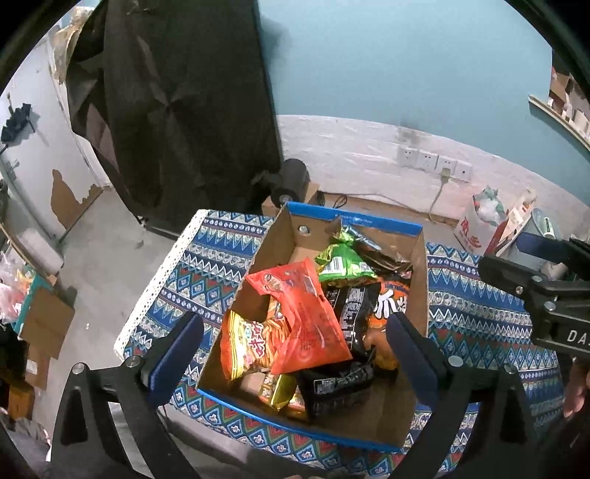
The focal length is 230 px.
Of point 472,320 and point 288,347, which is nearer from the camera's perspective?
point 288,347

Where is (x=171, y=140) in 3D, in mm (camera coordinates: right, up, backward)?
(-305, 269, -461)

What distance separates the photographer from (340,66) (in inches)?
23.06

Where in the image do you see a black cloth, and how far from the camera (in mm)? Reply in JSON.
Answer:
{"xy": [177, 103], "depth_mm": 401}

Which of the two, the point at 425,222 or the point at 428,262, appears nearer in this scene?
the point at 428,262

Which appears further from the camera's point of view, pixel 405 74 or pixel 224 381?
pixel 405 74

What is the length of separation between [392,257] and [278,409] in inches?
11.88

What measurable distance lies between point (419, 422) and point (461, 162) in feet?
2.931

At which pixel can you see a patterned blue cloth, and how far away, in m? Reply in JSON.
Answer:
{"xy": [207, 254], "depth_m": 0.459}

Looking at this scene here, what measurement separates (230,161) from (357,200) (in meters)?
0.626

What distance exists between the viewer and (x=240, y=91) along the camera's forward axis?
0.575 metres

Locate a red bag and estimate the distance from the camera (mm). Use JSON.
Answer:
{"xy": [310, 321], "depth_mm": 227}

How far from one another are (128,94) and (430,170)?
1060 mm

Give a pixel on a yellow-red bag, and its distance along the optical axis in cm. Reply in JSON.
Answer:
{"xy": [247, 343], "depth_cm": 21.8}

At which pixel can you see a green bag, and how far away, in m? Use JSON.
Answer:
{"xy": [341, 262], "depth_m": 0.303}

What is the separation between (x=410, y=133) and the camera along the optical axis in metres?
0.688

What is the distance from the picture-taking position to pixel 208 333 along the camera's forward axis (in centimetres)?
35.6

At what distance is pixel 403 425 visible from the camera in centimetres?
16.4

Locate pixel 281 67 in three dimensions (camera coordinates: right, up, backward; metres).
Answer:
(-0.044, 0.678, -0.650)

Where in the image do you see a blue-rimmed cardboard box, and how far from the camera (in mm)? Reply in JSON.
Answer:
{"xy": [419, 291], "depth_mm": 265}

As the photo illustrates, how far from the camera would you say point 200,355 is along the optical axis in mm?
317

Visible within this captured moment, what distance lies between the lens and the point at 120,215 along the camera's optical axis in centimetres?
128.5

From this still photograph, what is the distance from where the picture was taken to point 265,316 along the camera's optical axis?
1.135 feet
